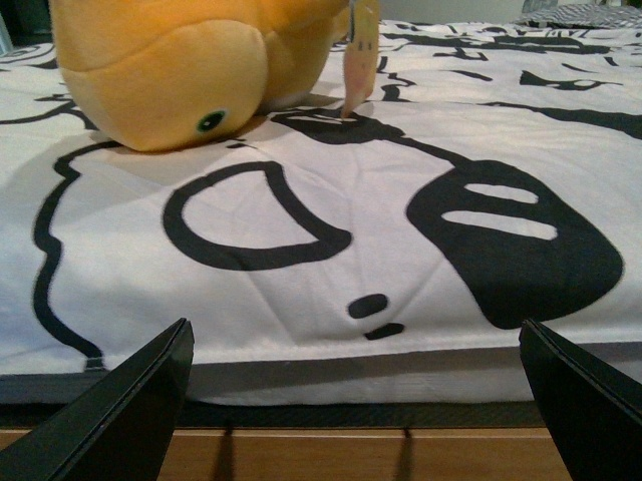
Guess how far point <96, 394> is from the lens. Around 2.9 inches
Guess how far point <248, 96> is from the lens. Around 8.4 inches
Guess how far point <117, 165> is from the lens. Around 7.8 inches
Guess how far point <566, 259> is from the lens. Around 6.0 inches
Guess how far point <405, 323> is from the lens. Around 5.9 inches
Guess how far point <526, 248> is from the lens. Around 6.2 inches
